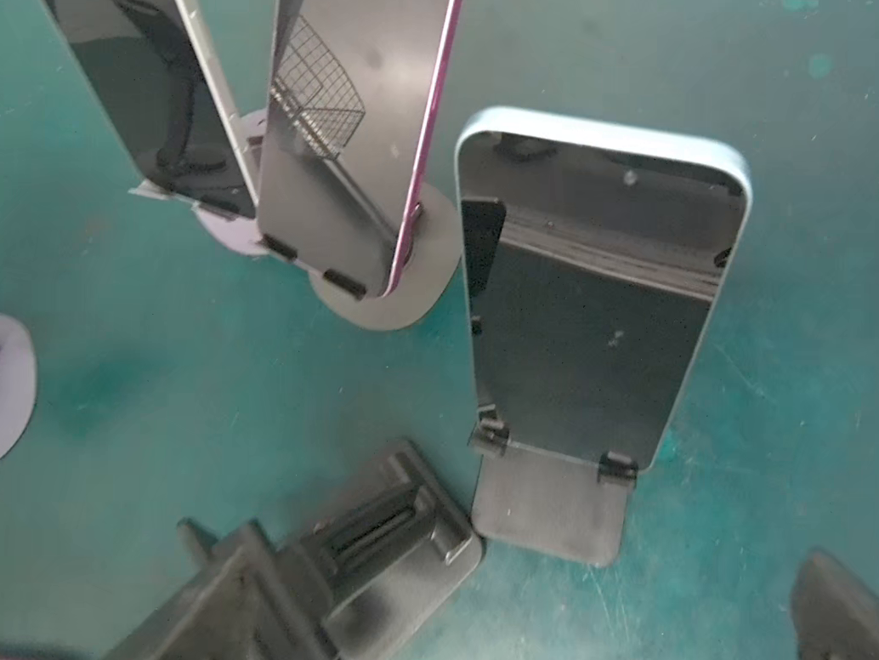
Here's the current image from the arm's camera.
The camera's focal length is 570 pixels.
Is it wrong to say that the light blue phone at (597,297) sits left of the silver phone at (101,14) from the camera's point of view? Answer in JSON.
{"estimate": "yes"}

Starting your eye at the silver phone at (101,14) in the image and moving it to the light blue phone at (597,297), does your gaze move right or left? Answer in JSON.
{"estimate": "right"}

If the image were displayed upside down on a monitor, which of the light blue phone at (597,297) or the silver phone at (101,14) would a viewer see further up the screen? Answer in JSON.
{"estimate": "the light blue phone"}

